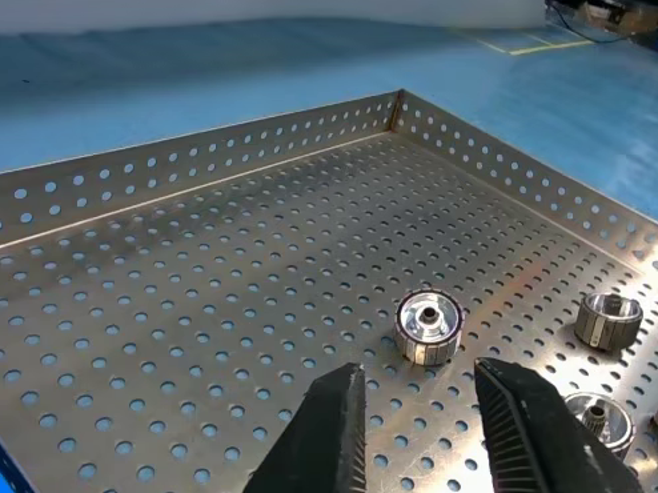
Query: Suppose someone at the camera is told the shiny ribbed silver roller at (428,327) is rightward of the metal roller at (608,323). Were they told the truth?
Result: no
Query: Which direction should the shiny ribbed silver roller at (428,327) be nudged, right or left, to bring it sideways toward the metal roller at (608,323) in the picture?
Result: right
